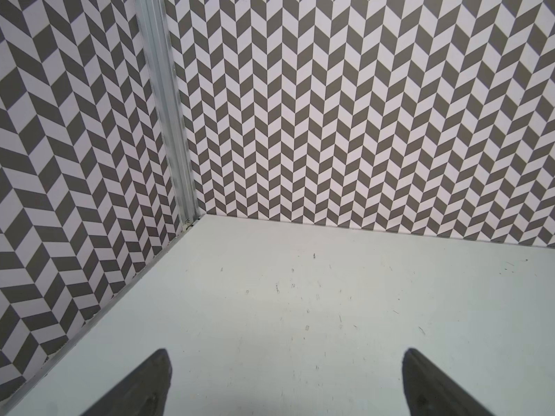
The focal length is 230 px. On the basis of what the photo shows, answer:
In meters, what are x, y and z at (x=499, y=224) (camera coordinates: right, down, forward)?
(0.416, 0.028, 0.434)

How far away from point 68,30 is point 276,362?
421mm

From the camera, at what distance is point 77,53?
299 millimetres

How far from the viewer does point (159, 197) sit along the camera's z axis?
1.489 feet

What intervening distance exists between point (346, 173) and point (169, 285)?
359mm

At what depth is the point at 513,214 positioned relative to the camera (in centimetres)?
42.5

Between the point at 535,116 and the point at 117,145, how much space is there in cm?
64.2

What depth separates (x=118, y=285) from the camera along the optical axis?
0.365 metres

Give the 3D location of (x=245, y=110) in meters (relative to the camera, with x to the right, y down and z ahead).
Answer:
(-0.059, -0.170, 0.452)

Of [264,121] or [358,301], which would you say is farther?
[264,121]

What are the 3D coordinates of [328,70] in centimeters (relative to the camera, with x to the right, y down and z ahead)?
(8.7, -21.3, 40.6)

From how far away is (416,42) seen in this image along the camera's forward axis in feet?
1.208

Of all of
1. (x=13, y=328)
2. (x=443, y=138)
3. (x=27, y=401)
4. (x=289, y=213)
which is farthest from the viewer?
(x=289, y=213)

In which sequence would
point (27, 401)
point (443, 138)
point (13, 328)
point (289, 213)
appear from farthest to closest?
1. point (289, 213)
2. point (443, 138)
3. point (13, 328)
4. point (27, 401)

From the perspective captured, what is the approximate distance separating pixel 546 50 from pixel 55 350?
29.72 inches

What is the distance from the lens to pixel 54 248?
276 millimetres

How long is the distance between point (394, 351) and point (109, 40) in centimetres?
51.7

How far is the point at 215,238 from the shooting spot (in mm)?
431

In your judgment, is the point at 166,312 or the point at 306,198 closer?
the point at 166,312

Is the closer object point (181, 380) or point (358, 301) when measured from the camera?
point (181, 380)

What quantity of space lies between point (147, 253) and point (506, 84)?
0.641m

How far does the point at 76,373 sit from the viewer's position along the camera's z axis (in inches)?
8.70

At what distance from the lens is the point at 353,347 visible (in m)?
0.243
